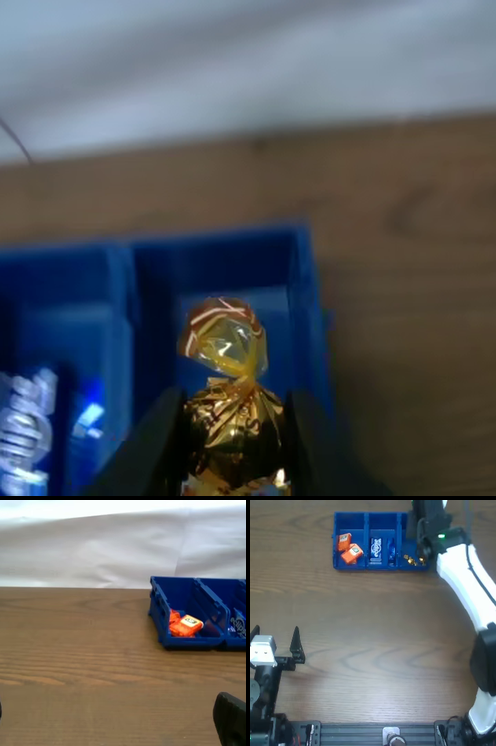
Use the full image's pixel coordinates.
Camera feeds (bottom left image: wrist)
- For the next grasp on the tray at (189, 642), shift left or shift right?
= right
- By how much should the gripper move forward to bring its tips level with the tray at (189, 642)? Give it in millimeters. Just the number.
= 261
